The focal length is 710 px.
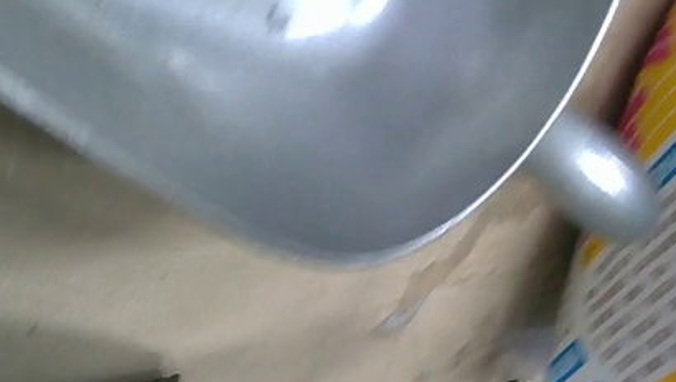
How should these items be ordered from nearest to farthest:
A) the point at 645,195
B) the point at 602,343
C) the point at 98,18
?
1. the point at 98,18
2. the point at 645,195
3. the point at 602,343

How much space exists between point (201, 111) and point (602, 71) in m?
0.160

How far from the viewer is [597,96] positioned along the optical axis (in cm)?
23.7

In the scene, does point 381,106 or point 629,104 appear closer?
point 381,106

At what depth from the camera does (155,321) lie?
0.139 meters

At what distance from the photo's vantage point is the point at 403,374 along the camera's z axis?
236 millimetres

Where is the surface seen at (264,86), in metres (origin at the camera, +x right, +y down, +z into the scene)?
(-0.012, -0.017, 0.122)

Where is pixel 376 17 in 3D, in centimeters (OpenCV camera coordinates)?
(0.7, -3.1, 13.3)

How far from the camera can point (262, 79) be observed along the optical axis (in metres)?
0.122

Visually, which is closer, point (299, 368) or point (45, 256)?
point (45, 256)

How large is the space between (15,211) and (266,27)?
48mm

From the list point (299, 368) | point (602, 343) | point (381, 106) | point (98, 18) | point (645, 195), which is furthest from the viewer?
point (602, 343)

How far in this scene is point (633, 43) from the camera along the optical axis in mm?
236

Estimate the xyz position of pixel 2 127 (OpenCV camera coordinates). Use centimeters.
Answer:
(-4.5, -0.8, 10.0)

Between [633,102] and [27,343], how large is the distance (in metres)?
0.202

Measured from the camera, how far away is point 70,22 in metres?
0.099

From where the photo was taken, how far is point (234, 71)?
0.118 meters

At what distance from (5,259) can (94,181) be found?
0.058ft

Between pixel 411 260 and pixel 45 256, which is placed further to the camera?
pixel 411 260

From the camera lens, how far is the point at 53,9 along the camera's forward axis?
3.82 inches

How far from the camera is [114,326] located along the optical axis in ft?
0.430

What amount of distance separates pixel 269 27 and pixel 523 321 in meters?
0.218

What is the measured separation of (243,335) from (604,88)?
0.489ft
